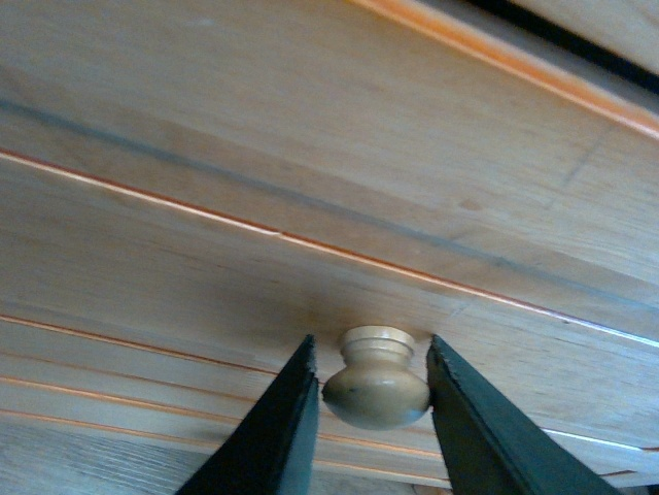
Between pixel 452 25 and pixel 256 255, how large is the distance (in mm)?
47

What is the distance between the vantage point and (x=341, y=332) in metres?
0.100

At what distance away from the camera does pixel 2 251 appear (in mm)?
77

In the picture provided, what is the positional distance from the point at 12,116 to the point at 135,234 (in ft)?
0.079

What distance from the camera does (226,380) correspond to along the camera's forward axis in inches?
5.41

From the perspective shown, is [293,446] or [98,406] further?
[98,406]

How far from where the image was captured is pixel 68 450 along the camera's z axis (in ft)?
1.032

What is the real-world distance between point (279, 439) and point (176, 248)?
0.121 ft

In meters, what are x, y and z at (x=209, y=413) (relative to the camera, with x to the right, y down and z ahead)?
(-0.052, 0.069, 0.175)

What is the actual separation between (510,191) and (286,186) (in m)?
0.034

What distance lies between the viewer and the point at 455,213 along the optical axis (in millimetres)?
65

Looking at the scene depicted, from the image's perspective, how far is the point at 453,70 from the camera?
5.2cm

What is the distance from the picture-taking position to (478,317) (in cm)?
9.1

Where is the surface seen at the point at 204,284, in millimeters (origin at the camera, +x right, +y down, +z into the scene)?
(-25, 6, 83)

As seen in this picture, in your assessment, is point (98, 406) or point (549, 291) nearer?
point (549, 291)

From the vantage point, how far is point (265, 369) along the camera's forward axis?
12.6cm

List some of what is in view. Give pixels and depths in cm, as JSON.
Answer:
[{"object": "round pale knob", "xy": [378, 390], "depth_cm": 8.4}]

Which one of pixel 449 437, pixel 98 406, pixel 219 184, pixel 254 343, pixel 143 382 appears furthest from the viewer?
pixel 98 406
